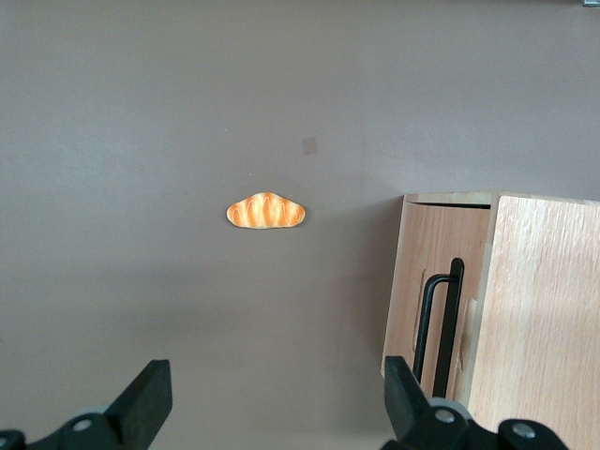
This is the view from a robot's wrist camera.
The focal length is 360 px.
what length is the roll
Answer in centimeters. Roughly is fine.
14cm
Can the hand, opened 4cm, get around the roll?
no
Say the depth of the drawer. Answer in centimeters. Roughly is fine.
40cm
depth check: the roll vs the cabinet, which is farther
the roll
